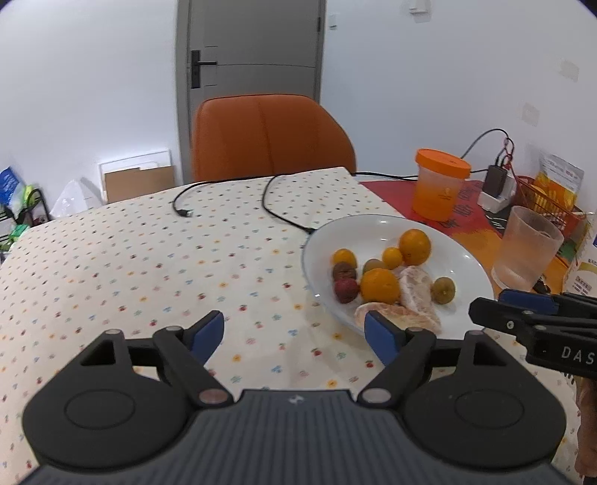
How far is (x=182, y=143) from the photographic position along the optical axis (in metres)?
1.47

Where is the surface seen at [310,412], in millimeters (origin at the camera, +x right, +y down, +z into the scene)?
(3, 36, 54)

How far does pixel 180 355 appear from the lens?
0.249 ft

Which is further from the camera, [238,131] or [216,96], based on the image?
[216,96]

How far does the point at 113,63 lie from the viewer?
40.82 inches

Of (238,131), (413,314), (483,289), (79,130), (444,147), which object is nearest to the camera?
(413,314)

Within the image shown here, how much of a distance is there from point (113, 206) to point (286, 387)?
0.44 metres

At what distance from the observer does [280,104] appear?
2.226 ft

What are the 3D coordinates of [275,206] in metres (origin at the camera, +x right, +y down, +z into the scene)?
(-0.032, -0.068, 0.439)

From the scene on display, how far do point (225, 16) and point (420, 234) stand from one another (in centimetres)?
163.4

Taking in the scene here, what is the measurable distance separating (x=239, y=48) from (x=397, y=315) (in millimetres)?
1659

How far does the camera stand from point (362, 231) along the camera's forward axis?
336mm

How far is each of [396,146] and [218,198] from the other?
0.95 metres

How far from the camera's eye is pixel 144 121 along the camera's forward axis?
1.32 metres

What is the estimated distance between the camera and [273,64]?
1.40 metres

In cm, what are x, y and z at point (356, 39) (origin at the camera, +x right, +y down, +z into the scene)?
(31.9, -109.2, 112.0)

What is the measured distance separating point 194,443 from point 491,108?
977 millimetres

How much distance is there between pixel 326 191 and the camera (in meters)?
0.50

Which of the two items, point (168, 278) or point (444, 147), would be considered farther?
point (444, 147)

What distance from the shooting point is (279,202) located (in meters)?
0.45

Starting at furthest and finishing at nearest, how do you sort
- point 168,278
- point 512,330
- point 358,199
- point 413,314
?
1. point 358,199
2. point 168,278
3. point 413,314
4. point 512,330

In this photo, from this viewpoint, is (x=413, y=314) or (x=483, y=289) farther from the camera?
(x=483, y=289)

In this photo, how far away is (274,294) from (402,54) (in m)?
1.16
